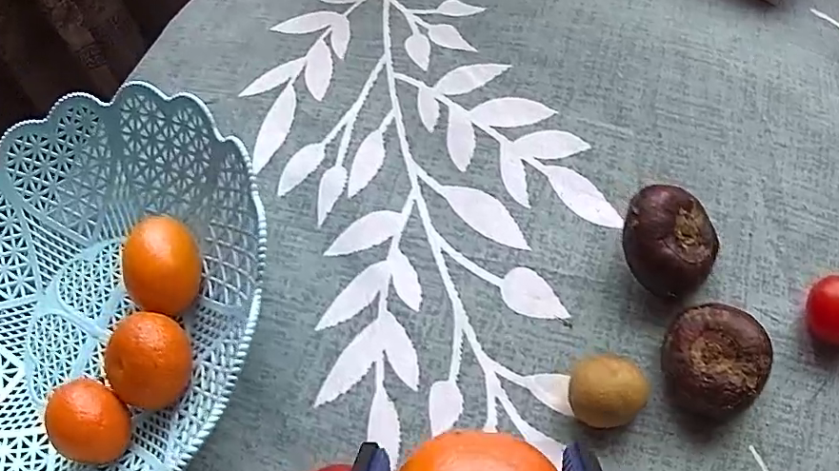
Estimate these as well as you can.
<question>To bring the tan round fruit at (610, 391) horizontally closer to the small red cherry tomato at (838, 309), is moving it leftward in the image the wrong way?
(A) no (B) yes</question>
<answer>(B) yes</answer>
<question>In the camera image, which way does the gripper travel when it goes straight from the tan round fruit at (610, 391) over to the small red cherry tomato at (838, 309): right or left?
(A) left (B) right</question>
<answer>(B) right</answer>
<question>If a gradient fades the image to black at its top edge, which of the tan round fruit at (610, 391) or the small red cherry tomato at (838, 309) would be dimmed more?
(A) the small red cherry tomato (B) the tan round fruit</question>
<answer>(A) the small red cherry tomato</answer>
